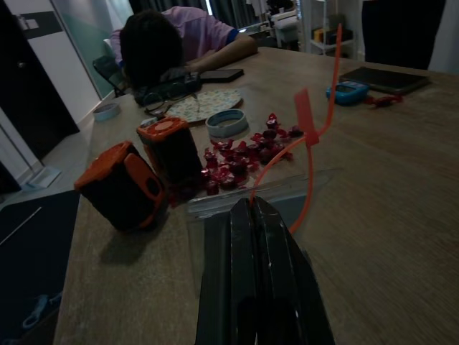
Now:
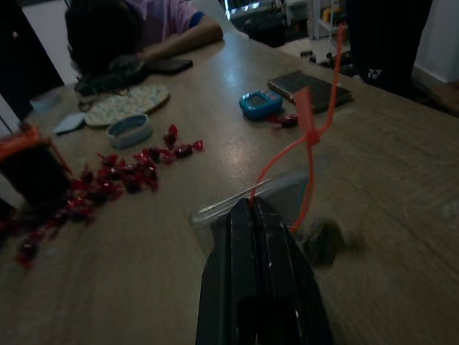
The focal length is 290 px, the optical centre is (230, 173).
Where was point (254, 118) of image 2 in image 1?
[346, 103]
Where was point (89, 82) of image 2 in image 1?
[148, 92]
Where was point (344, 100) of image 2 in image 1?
[423, 83]
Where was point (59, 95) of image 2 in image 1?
[118, 106]
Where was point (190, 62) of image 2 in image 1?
[241, 70]
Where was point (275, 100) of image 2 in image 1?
[361, 87]
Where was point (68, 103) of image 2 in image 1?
[131, 111]
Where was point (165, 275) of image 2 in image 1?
[356, 207]
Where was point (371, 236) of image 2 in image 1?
out of view
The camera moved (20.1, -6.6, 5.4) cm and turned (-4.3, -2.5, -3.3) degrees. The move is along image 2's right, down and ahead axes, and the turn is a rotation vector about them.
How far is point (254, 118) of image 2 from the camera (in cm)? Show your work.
Same point in image 1: (346, 103)
Lens distortion: small
With the camera's turn undone = (346, 103) rotated by (4.3, 2.5, 3.3) degrees = (368, 85)
Disparity in x = 368 − 254 = 114 px
Pixels from centre = 368 − 230 = 138 px
Depth = (focal length × move right − pixels from centre × move ahead) ÷ disparity = (290 × 20.1 − 138 × 5.4) ÷ 114 = (5829 − 745.2) ÷ 114 = 5083.8 ÷ 114 = 44.6 cm
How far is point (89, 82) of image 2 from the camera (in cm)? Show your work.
Same point in image 1: (148, 92)
Lens distortion: small
With the camera's turn undone = (148, 92) rotated by (4.3, 2.5, 3.3) degrees = (165, 65)
Disparity in x = 165 − 89 = 76 px
Pixels from centre = 165 − 230 = -65 px
Depth = (focal length × move right − pixels from centre × move ahead) ÷ disparity = (290 × 20.1 − (-65) × 5.4) ÷ 76 = (5829 − (-351)) ÷ 76 = 6180 ÷ 76 = 81.3 cm
